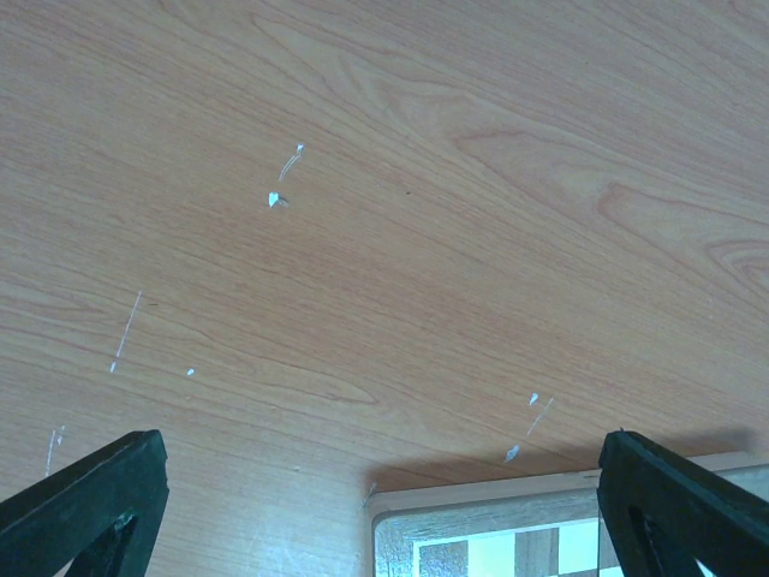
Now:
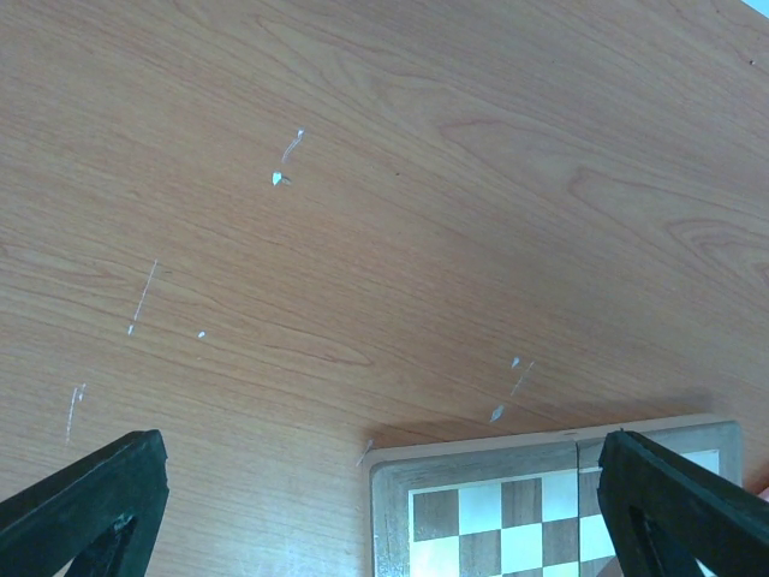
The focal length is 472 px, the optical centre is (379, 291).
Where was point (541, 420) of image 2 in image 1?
[559, 460]
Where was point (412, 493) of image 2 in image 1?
[418, 545]
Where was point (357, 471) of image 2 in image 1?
[359, 516]
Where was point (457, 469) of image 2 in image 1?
[467, 519]
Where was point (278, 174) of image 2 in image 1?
[274, 195]
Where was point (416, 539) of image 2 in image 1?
out of view
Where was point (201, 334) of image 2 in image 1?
[190, 372]
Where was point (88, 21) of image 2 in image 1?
[60, 22]
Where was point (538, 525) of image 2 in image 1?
[555, 576]
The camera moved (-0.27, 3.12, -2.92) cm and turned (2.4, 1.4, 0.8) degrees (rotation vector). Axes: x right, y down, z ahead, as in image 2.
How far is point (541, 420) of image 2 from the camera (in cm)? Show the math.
In image 1: (559, 460)
Lens distortion: small
Without the rotation = (559, 460) rotated by (-2.4, -1.4, -0.8) degrees = (551, 479)
Shift in y = 479 - 420 = 59 px
Pixels from centre = 479 - 291 = 188 px
Depth = (focal length · move down - pixels from centre · move ahead) / shift = (472 · 3.12 - 188 · (-2.92)) / 59 = (1472.64 - (-548.96)) / 59 = 2021.6 / 59 = 34.3 cm
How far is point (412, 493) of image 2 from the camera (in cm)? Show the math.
In image 1: (418, 545)
Lens distortion: small
Without the rotation = (418, 545) rotated by (-2.4, -1.4, -0.8) degrees = (411, 570)
Shift in y = 570 - 493 = 77 px
Pixels from centre = 570 - 291 = 279 px
Depth = (focal length · move down - pixels from centre · move ahead) / shift = (472 · 3.12 - 279 · (-2.92)) / 77 = (1472.64 - (-814.68)) / 77 = 2287.32 / 77 = 29.7 cm
